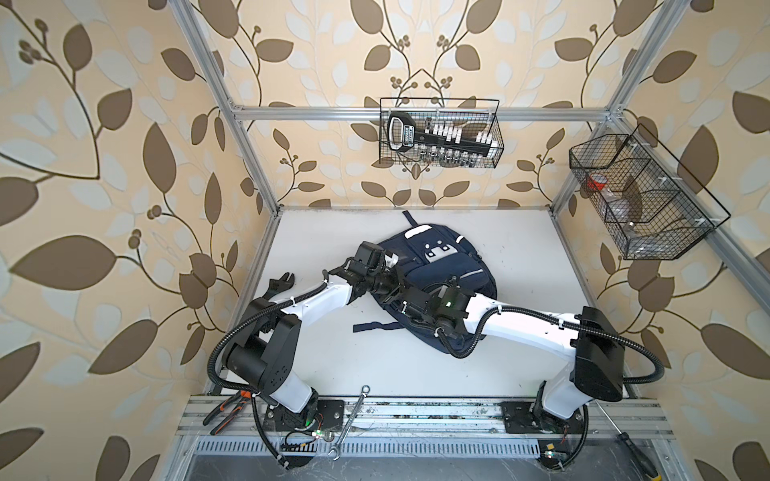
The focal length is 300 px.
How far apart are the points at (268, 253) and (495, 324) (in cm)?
88.6
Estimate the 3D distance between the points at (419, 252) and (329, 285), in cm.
44.3
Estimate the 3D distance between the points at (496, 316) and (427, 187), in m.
0.762
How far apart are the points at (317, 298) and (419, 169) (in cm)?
72.0
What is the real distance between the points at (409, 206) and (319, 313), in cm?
78.8
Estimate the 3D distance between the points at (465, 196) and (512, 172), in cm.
20.1
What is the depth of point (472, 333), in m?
0.542
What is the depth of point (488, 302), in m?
0.542
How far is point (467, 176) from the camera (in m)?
1.150
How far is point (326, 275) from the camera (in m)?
0.620
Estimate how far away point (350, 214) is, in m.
1.221
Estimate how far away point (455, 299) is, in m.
0.571
